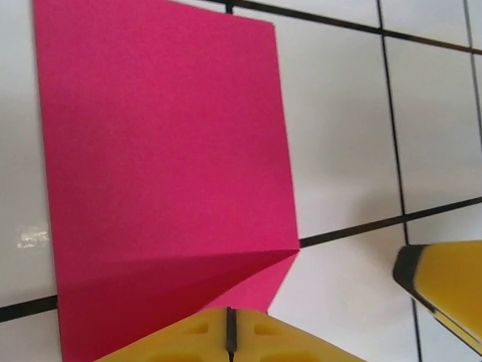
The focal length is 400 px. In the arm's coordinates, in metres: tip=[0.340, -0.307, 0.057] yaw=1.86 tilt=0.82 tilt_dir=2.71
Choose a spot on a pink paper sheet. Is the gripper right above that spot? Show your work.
Pink paper sheet: at (169, 164)
Spot straight below the gripper: (152, 302)
Gap right in the picture ≈ 0.004 m
Gap up in the picture ≈ 0.046 m
Picture right, in the arm's axes = (cos(yaw), sin(yaw)) = (cos(1.86), sin(1.86)) = (-0.285, 0.958)
Picture up, in the arm's axes = (-sin(yaw), cos(yaw)) = (-0.958, -0.285)
Move = gap right × picture right + gap up × picture up = 0.004 × (-0.285, 0.958) + 0.046 × (-0.958, -0.285) = (-0.045, -0.009) m
Goal = tip + move = (0.340, -0.307) + (-0.045, -0.009) = (0.295, -0.316) m
Length of the move = √((-0.045)² + (-0.009)²) = 0.046 m
Lined up (within 0.02 m)? 0.046 ≥ 0.02, so no
